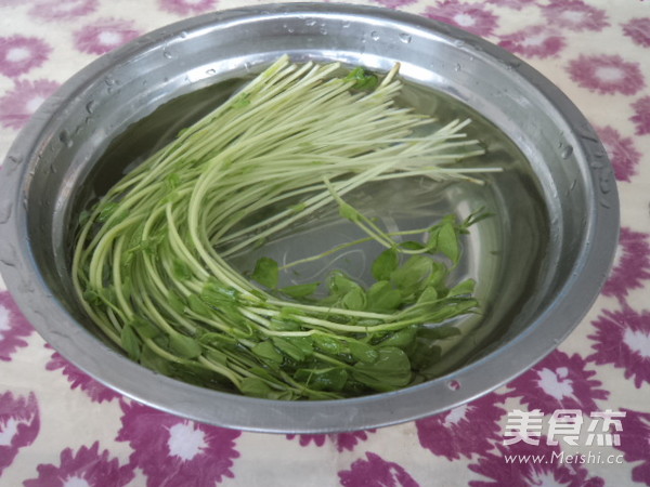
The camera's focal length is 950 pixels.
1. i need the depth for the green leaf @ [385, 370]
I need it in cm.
~40.2 cm
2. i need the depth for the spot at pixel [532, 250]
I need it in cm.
~45.6 cm
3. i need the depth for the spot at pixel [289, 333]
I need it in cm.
~41.1 cm
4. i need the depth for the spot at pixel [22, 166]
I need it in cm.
~43.2 cm
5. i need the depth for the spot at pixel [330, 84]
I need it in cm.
~52.8 cm
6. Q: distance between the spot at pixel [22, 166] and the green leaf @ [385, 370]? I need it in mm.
~189 mm
